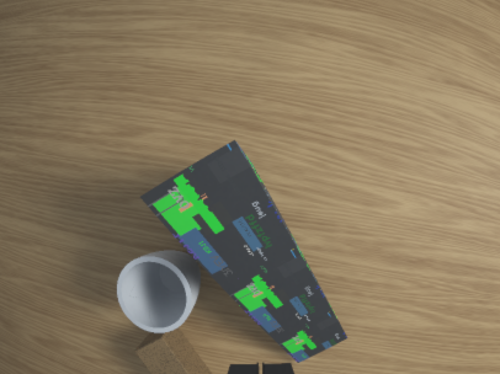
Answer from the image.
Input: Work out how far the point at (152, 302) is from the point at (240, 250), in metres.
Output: 0.102 m
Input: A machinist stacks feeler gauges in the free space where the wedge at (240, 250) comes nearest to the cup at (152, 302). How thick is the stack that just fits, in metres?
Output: 0.021 m
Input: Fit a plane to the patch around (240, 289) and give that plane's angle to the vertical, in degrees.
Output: 54°
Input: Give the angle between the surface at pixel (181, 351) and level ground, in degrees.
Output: 89°
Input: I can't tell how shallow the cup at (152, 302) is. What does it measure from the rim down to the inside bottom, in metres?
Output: 0.057 m
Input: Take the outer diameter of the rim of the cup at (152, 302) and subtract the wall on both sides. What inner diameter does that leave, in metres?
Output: 0.044 m
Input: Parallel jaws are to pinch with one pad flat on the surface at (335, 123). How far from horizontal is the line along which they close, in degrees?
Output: 90°
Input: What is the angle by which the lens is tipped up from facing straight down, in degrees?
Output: 4°
